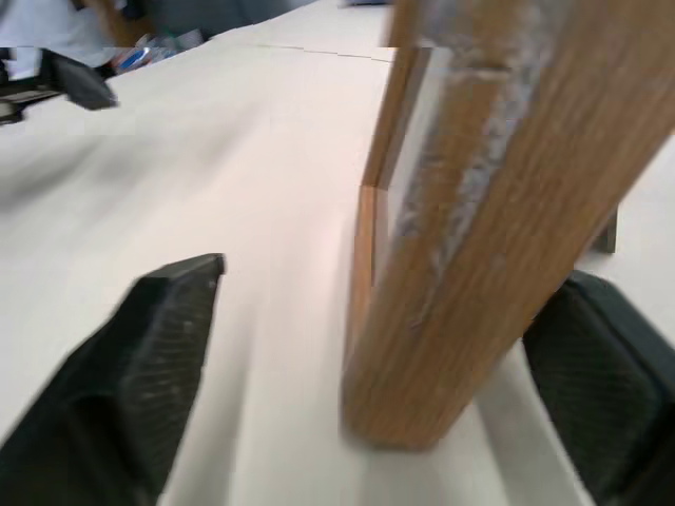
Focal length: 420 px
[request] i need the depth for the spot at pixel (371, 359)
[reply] Approximately 79 millimetres.
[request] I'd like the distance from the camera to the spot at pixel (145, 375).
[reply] Approximately 61 millimetres.
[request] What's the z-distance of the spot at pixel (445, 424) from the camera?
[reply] Approximately 85 millimetres.
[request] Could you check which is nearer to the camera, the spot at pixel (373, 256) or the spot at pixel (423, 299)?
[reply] The spot at pixel (423, 299).
